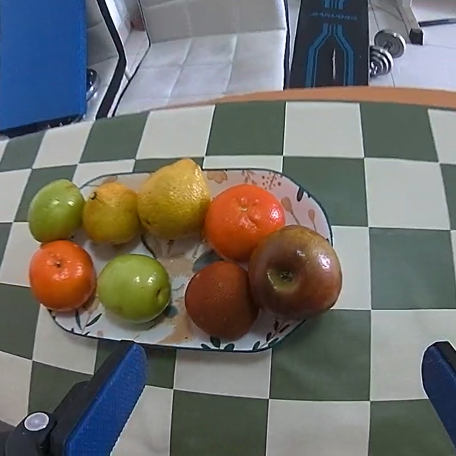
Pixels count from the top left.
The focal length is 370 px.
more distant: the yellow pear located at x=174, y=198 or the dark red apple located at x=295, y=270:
yellow pear
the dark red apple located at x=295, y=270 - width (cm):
5.9
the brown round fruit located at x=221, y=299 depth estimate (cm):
24.3
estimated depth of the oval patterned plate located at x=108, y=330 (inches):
10.7
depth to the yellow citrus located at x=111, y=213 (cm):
27.6
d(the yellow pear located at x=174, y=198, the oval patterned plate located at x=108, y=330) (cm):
12.2
